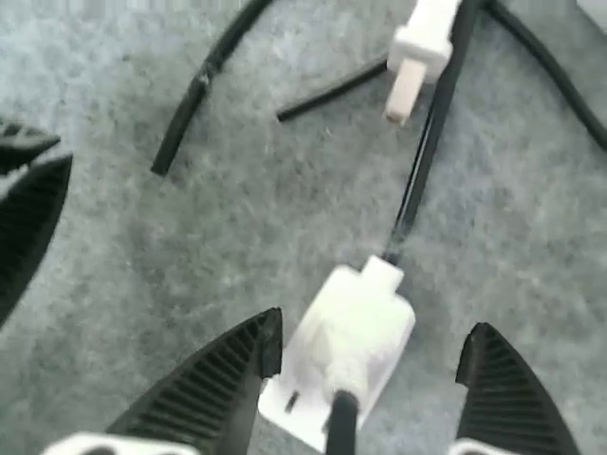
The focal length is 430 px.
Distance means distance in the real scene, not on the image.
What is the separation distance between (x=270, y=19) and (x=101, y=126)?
0.225 ft

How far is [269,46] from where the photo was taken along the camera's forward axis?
14.1 cm

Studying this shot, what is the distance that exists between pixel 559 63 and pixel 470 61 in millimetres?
28

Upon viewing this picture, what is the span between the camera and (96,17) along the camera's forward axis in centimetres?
14.3

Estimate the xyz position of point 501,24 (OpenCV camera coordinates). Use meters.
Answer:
(0.059, -0.063, 0.134)

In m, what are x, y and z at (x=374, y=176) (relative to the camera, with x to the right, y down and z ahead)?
(0.021, -0.017, 0.145)

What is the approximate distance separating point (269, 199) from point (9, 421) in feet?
0.458

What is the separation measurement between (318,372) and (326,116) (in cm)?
8.2

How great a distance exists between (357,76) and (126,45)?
3.05 inches

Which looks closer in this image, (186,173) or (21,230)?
(21,230)

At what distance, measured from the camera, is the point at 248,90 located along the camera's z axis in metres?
0.144

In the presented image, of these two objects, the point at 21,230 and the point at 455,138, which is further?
the point at 455,138

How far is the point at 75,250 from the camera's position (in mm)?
156

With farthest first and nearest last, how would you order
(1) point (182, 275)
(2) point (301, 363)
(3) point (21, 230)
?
(1) point (182, 275), (2) point (301, 363), (3) point (21, 230)

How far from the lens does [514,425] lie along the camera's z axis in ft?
0.272

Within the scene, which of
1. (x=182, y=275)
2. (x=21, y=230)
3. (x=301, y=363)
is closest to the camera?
(x=21, y=230)

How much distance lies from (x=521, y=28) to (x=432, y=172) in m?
0.051

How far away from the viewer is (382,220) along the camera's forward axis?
0.147m

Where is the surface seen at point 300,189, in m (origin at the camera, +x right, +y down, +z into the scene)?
(-0.004, -0.013, 0.148)

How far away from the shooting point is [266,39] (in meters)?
0.141

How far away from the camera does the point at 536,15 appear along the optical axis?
0.437 ft

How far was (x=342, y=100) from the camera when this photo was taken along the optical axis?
5.62 inches
